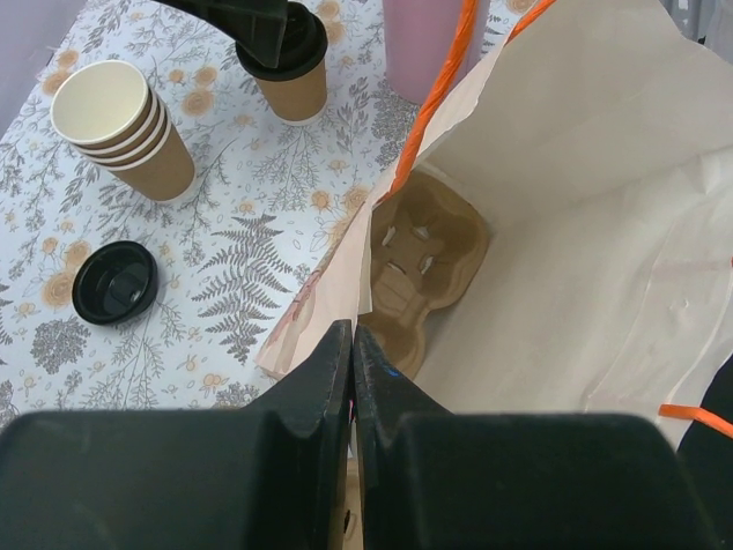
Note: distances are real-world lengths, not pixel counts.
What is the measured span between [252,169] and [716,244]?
1.379 ft

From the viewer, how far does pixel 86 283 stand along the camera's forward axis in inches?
17.77

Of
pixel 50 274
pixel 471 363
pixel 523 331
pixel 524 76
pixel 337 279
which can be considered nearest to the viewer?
pixel 337 279

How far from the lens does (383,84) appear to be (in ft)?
1.723

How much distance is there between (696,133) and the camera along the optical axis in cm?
22.6

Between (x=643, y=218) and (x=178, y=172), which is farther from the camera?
(x=178, y=172)

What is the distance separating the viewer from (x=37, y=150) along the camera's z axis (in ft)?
1.760

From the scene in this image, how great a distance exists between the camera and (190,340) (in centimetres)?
43.8

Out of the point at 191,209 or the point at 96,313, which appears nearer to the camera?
the point at 96,313

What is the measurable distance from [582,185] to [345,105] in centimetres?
30.6

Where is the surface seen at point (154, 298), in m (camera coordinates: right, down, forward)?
(-0.216, 0.024, 0.455)

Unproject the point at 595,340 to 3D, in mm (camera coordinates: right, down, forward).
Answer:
(125, 36, 247)

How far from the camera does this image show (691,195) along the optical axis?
238 millimetres

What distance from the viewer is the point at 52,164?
52.7 centimetres

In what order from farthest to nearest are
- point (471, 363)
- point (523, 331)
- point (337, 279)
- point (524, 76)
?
point (471, 363), point (523, 331), point (524, 76), point (337, 279)

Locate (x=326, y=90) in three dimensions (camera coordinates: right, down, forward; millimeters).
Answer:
(-43, -199, 490)

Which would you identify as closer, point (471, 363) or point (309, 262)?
point (471, 363)

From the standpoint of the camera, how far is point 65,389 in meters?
0.431

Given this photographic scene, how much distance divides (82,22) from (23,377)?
18.90 inches

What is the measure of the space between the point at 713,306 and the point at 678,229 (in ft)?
0.182

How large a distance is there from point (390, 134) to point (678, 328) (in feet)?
1.189

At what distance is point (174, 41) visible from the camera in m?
0.579

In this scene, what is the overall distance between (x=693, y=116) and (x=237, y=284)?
38.0 centimetres
